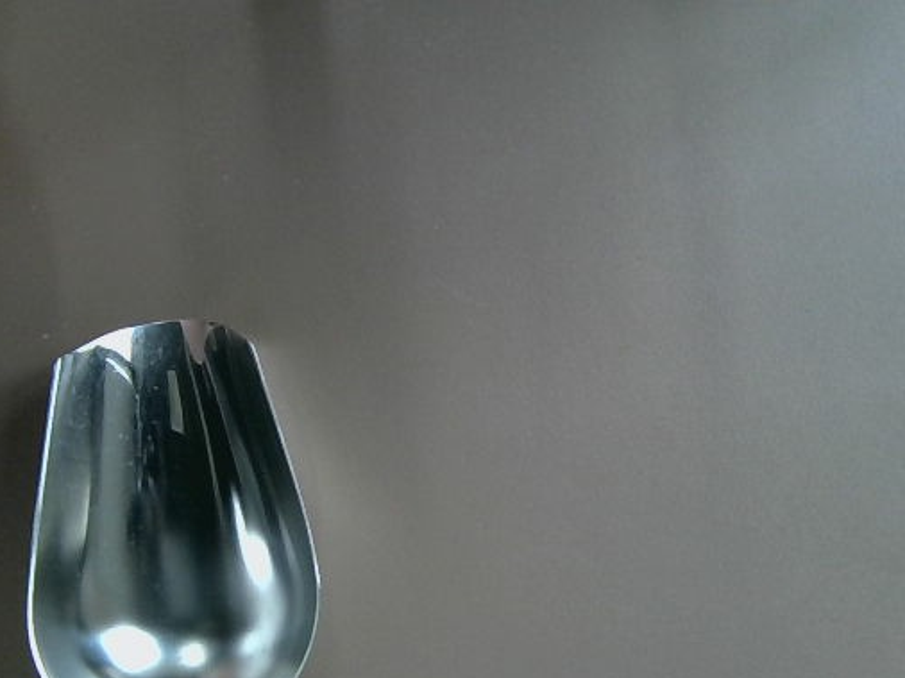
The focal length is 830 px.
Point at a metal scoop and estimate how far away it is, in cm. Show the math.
Pixel: (174, 580)
Edge pixels: (29, 589), (317, 589)
Size in pixels = 317 − 29 = 288 px
Actual size ≈ 9.9 cm
Depth = focal length × actual size ÷ size in pixels = 830 × 9.9 ÷ 288 = 28.5 cm
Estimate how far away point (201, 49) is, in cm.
30.5
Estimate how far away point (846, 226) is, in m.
0.32
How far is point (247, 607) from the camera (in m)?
0.29
